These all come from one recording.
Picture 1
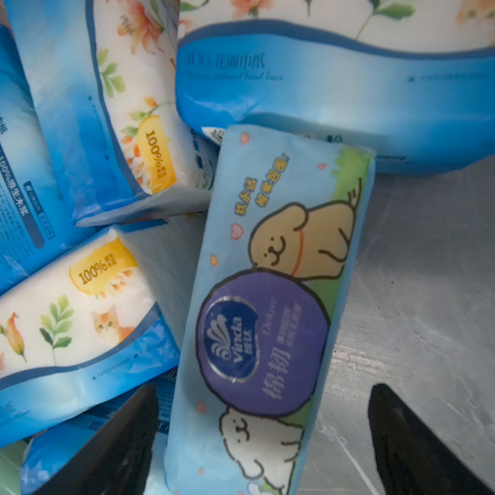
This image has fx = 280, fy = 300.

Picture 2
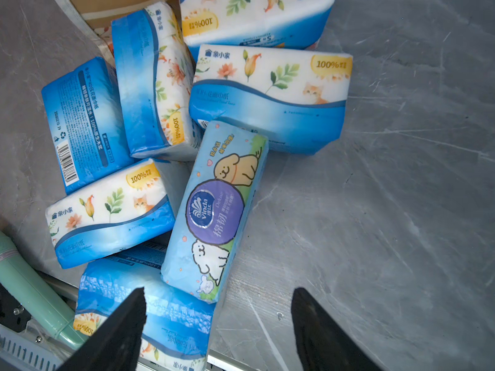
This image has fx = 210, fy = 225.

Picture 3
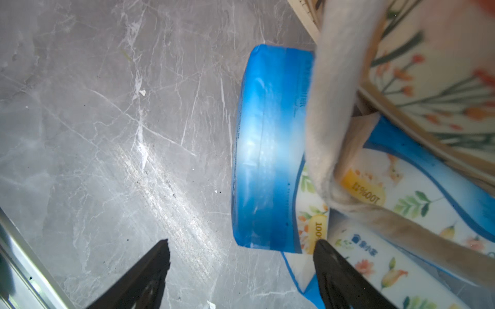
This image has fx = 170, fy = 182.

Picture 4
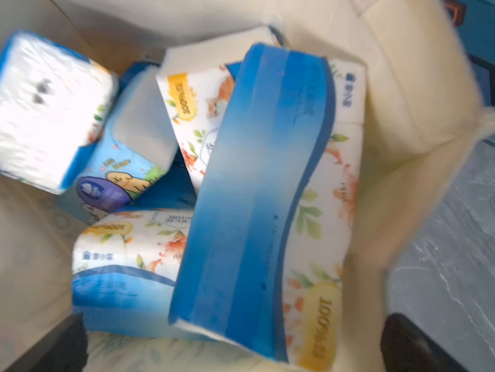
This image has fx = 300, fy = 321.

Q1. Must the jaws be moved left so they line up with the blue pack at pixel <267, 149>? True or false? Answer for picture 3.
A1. false

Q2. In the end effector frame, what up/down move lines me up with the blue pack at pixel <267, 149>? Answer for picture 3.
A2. up: 36 millimetres

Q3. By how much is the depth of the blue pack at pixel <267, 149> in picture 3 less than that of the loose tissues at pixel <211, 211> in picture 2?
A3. 49 millimetres

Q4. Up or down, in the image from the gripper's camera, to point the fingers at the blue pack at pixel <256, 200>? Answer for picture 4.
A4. up

